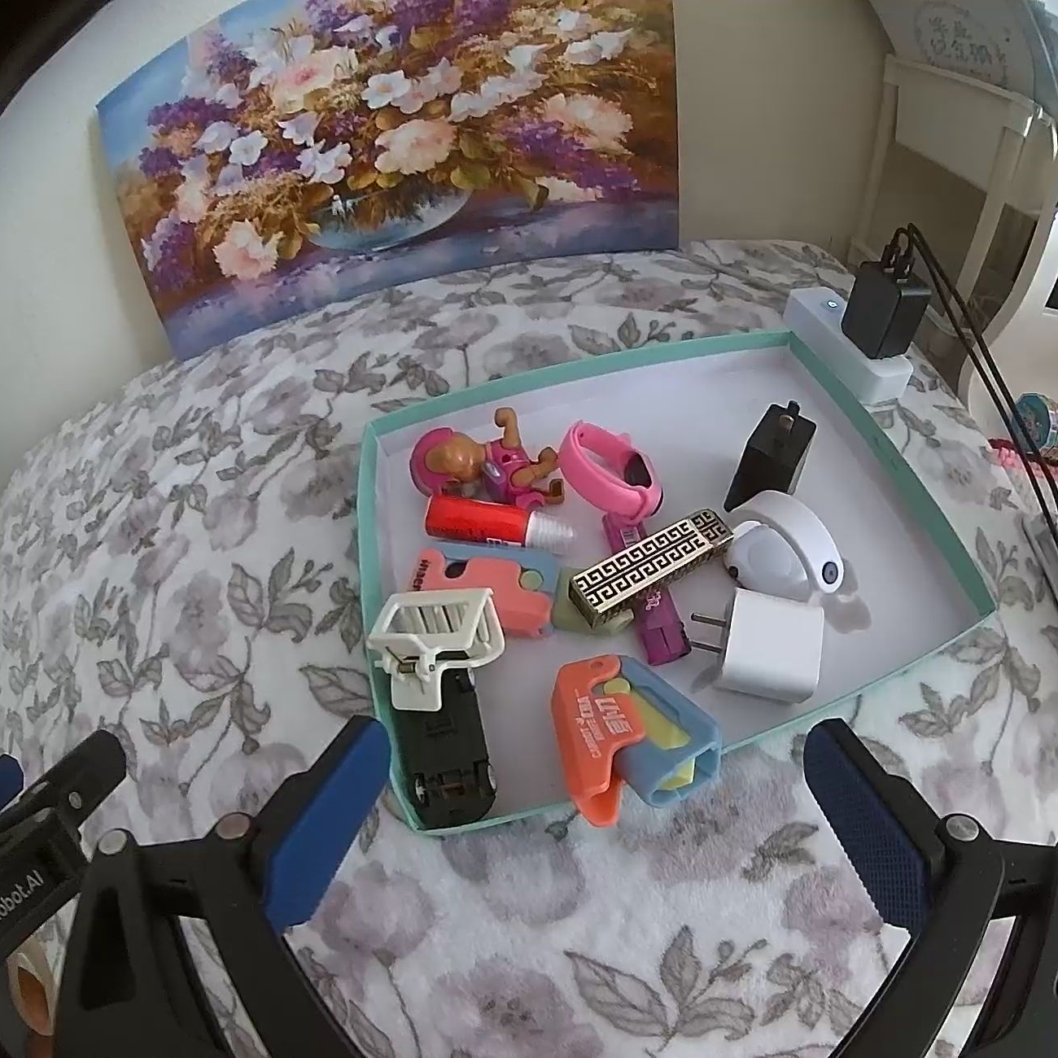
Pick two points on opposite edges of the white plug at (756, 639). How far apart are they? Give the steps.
Real size ≈ 4.2 cm
Edge pixels: (745, 693), (766, 595)
Size in pixels = √((766 − 745)² + (693 − 595)²) = 100 px
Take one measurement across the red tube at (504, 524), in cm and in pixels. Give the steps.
Real size ≈ 7.4 cm
Edge pixels: (426, 515), (575, 532)
Size in pixels = √((575 − 426)² + (532 − 515)²) = 150 px
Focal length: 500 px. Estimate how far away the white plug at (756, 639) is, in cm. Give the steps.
Depth = focal length × real size ÷ size in pixels = 500 × 4.2 ÷ 100 = 21.0 cm
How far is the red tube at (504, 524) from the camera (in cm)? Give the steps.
Depth = focal length × real size ÷ size in pixels = 500 × 7.4 ÷ 150 = 24.7 cm
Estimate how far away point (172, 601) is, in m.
0.250
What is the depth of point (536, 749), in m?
0.206
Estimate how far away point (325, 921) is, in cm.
16.4
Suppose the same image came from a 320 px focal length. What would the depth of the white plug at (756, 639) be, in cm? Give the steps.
Depth = focal length × real size ÷ size in pixels = 320 × 4.2 ÷ 100 = 13.4 cm
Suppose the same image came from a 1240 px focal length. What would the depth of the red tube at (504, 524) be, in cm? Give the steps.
Depth = focal length × real size ÷ size in pixels = 1240 × 7.4 ÷ 150 = 61.2 cm
